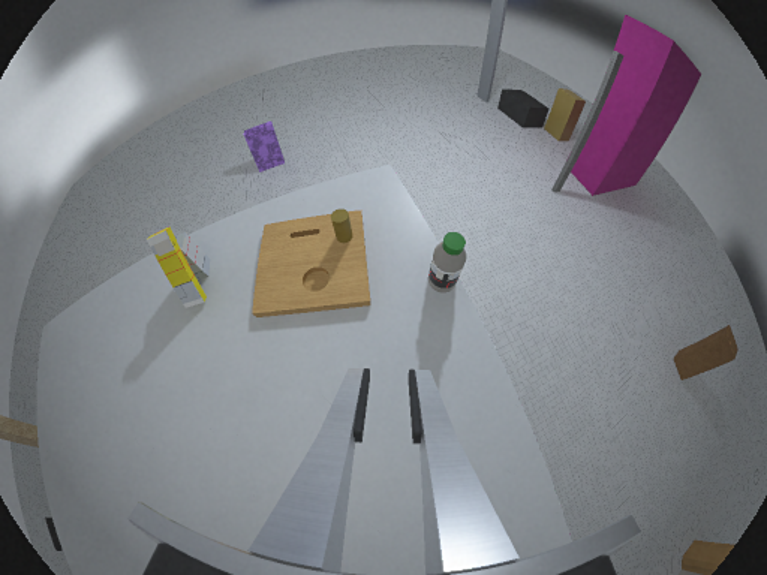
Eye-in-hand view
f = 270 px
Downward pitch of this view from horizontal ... 63 deg
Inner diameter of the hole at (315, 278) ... 45 mm
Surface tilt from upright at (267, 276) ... 90 deg
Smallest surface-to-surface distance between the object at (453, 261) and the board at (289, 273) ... 96 mm
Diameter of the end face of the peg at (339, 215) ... 29 mm
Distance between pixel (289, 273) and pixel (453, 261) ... 262 mm
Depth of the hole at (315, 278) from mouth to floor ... 12 mm
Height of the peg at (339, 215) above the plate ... 55 mm
